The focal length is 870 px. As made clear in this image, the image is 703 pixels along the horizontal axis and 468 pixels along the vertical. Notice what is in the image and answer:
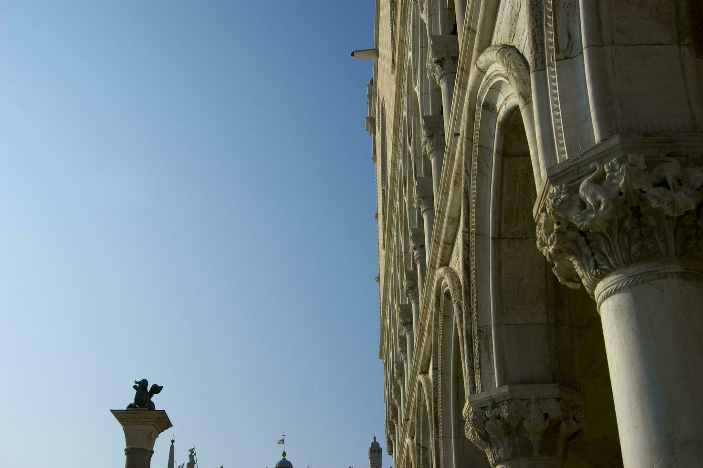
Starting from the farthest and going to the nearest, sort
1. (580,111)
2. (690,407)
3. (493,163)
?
1. (493,163)
2. (580,111)
3. (690,407)

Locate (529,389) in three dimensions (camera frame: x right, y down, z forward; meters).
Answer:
(1.81, 1.57, 8.80)

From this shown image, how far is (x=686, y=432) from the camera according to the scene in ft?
16.2

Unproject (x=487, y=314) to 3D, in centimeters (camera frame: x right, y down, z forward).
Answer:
(147, 87, 935)

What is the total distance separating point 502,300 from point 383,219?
79.1 feet

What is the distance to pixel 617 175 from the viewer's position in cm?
551

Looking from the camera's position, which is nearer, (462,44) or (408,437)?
(462,44)

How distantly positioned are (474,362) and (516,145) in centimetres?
249

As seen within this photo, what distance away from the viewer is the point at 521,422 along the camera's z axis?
345 inches

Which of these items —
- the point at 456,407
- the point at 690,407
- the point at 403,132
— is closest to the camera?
the point at 690,407

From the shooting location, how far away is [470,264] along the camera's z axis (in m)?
9.56

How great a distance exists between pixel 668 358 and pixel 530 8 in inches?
117

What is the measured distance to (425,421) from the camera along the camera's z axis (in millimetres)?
17516

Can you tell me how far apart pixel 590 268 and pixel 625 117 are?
103 cm

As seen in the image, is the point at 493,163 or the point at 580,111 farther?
the point at 493,163

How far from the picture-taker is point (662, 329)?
521 cm

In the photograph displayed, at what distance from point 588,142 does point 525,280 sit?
3.35 m

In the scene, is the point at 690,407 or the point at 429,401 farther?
the point at 429,401

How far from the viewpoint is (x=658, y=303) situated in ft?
17.4

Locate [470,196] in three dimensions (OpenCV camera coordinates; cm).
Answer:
(129, -40, 945)

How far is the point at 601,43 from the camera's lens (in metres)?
6.12

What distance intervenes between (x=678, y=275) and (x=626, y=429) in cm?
101

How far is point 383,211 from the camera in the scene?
33.2 meters
